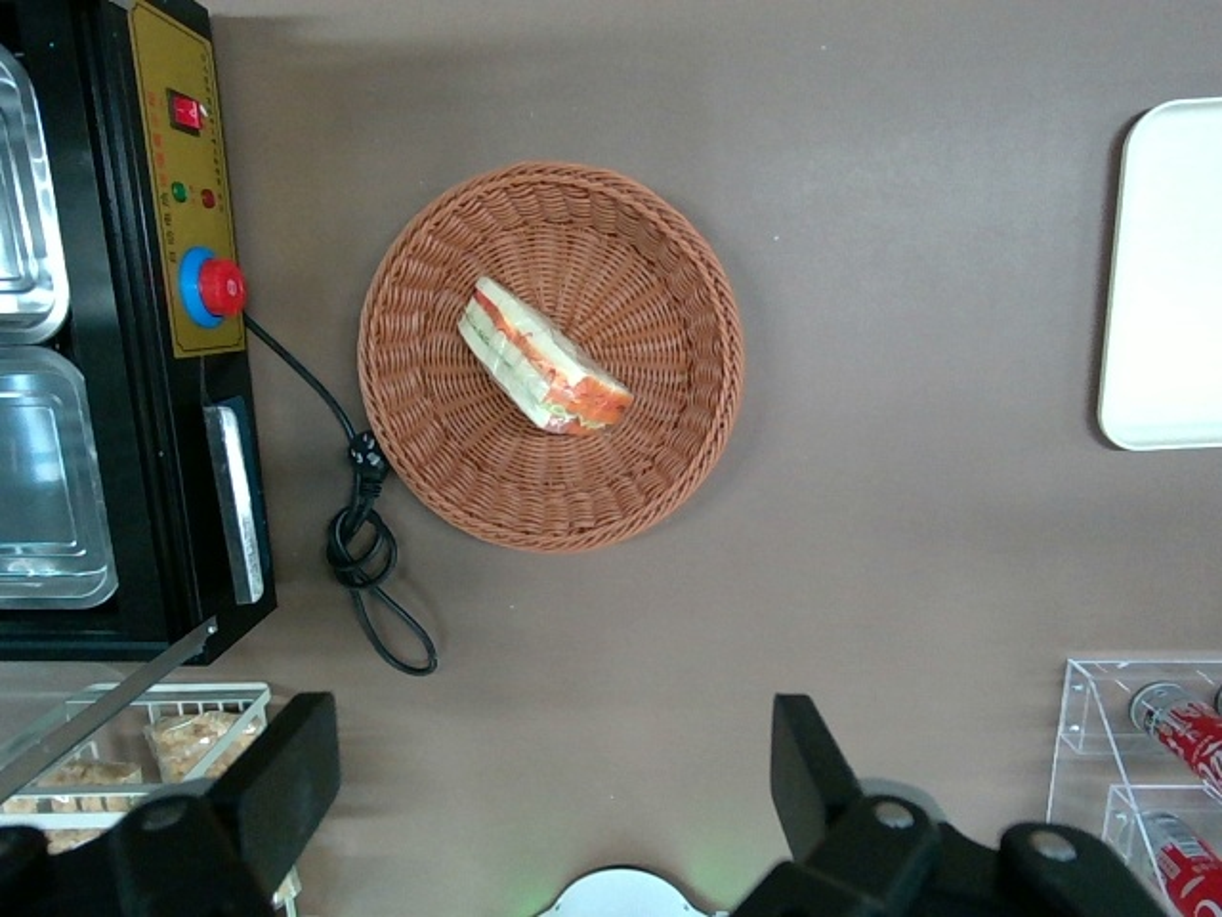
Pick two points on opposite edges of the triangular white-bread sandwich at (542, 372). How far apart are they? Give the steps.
Real span: about 13.9 cm
Opposite edges: (469, 306), (603, 427)
Span in the image = sqrt((603 - 469)^2 + (427 - 306)^2) = 181 px
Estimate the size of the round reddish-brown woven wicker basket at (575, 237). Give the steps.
Real span: about 29.1 cm
Opposite edges: (550, 163), (550, 551)
Span in the image = 551 - 163 = 388 px
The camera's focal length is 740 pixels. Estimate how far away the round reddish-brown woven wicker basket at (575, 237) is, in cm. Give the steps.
Distance from the camera = focal length * real span / span in the image = 740 * 29.1 / 388 = 55.5 cm
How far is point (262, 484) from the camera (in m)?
0.646
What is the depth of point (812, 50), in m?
0.556
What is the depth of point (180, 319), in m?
0.515
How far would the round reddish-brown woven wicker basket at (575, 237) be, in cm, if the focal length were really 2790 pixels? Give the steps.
Distance from the camera = focal length * real span / span in the image = 2790 * 29.1 / 388 = 209.2 cm
